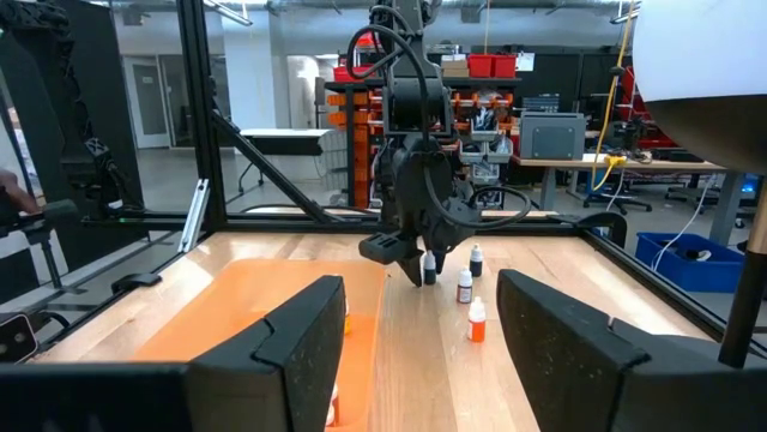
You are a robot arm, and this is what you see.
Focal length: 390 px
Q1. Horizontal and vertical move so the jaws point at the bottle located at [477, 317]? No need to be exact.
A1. right 9cm, then down 20cm

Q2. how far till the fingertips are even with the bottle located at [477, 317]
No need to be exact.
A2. 26cm

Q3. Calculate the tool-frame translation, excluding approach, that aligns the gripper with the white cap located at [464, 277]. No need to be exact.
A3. right 9cm, then down 20cm

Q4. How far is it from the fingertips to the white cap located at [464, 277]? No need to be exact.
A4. 41cm

